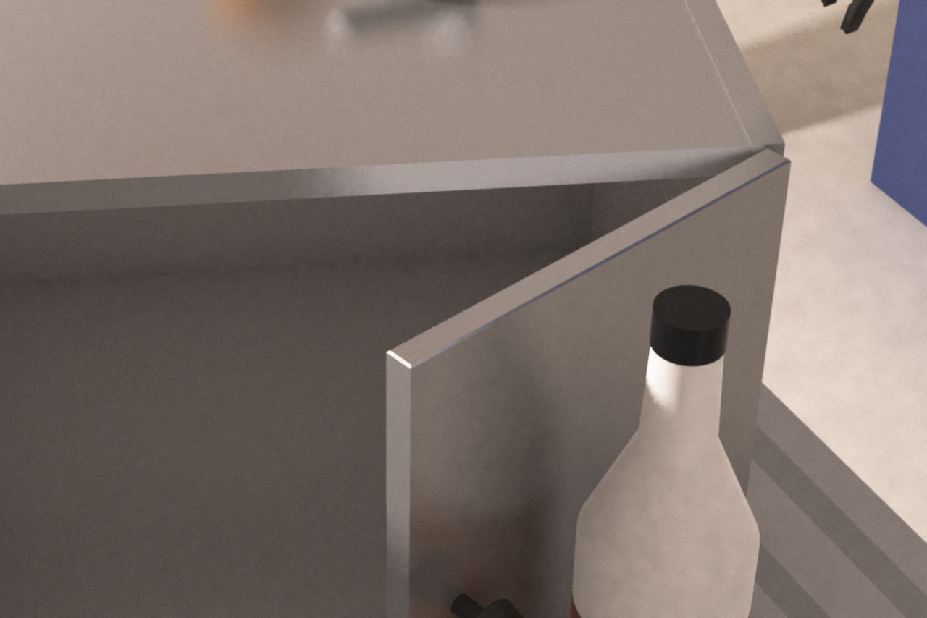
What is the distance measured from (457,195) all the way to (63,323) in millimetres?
254

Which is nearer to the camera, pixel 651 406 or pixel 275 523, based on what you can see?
pixel 651 406

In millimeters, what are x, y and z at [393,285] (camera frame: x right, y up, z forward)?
(-44, 15, 1296)

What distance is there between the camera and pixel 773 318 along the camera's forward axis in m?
2.419

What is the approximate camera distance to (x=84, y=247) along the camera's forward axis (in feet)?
4.212

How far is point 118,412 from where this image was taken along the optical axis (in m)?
1.189

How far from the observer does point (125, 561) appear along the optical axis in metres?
1.089

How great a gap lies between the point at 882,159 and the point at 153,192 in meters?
1.852

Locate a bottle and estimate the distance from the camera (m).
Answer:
(671, 487), 0.823 m

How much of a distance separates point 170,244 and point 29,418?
16.3 cm

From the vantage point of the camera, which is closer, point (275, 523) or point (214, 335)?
point (275, 523)

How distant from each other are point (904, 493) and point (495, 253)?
3.219 feet

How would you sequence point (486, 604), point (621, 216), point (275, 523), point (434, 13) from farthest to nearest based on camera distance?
point (621, 216), point (275, 523), point (434, 13), point (486, 604)

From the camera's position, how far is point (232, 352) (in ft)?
4.058

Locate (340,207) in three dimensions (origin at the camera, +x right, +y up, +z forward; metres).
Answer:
(-0.076, 0.063, 1.291)

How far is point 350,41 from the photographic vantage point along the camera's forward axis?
99.2cm

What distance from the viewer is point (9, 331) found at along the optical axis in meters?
1.249

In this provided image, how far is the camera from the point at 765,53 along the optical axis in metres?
2.932
